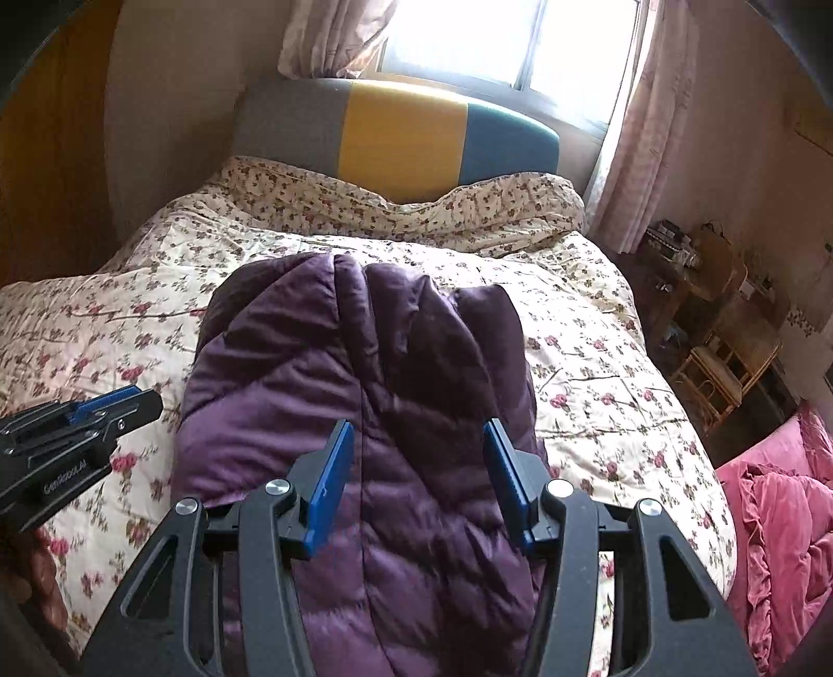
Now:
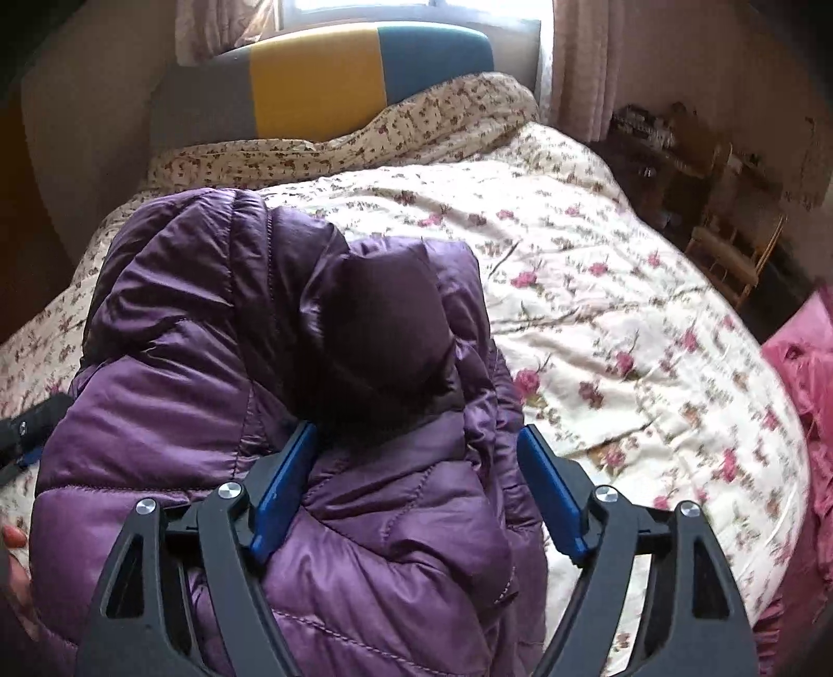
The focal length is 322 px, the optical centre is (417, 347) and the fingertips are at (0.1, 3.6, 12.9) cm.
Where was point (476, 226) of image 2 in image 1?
[531, 349]
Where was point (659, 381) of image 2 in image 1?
[631, 484]
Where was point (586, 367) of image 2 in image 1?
[587, 469]
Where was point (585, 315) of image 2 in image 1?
[593, 433]
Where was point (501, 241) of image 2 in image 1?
[547, 366]
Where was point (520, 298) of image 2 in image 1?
[555, 416]
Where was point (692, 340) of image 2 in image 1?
[661, 459]
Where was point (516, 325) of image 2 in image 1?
[550, 434]
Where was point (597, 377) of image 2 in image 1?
[593, 476]
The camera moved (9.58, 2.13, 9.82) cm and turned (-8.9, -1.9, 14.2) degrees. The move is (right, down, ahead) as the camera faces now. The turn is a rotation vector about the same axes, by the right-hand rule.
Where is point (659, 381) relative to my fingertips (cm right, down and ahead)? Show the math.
Match in image 1: (631, 484)
Lens distortion: too large to triangulate
Depth by eye ≈ 18.8 cm
Right of the camera ≈ 18.0 cm
Down from the camera ≈ 2.5 cm
Offset = (right, down, depth) − fingertips = (18.0, 2.5, 18.8) − (0.1, 3.6, 12.9) = (17.9, -1.1, 5.9) cm
Between the fingers? no
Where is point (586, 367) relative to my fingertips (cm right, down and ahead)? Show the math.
Match in image 1: (587, 469)
Lens distortion: too large to triangulate
Depth by eye ≈ 19.7 cm
Right of the camera ≈ 11.5 cm
Down from the camera ≈ 1.3 cm
Offset = (right, down, depth) − fingertips = (11.5, 1.3, 19.7) − (0.1, 3.6, 12.9) = (11.4, -2.3, 6.8) cm
Between the fingers? no
